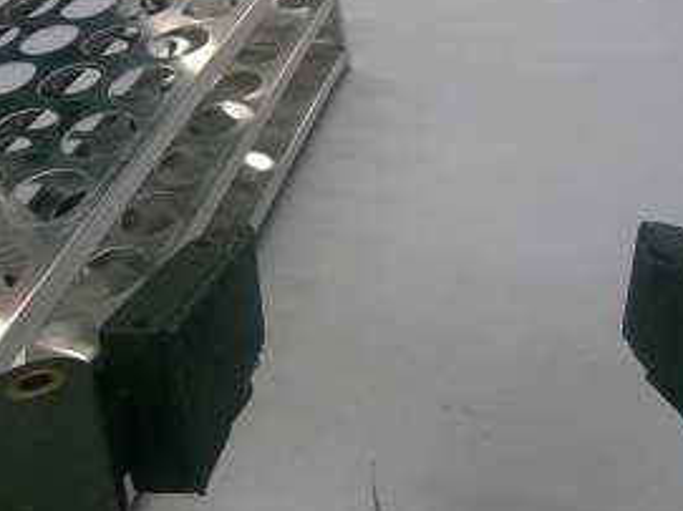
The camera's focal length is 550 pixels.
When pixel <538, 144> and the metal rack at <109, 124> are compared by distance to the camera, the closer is the metal rack at <109, 124>.
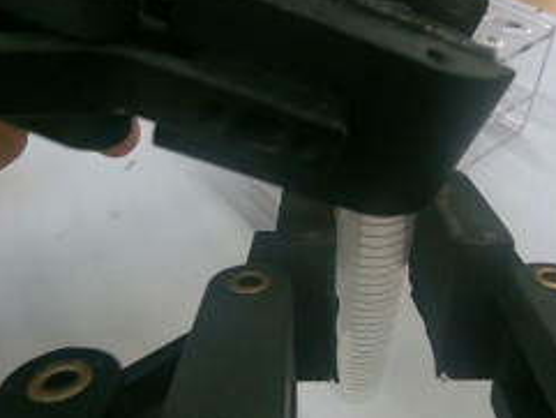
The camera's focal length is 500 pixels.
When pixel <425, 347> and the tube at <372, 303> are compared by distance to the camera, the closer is the tube at <372, 303>.
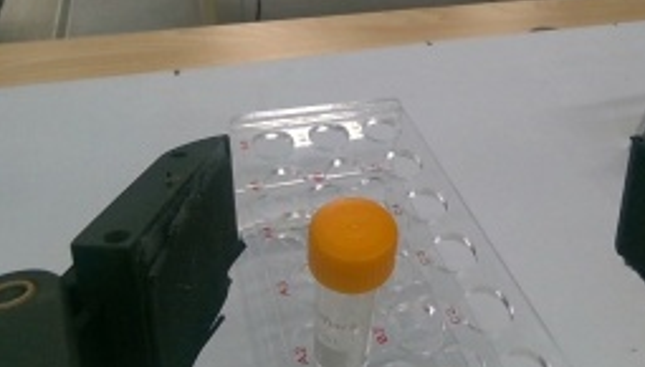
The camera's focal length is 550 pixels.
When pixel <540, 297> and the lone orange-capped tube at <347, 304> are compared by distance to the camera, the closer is the lone orange-capped tube at <347, 304>.
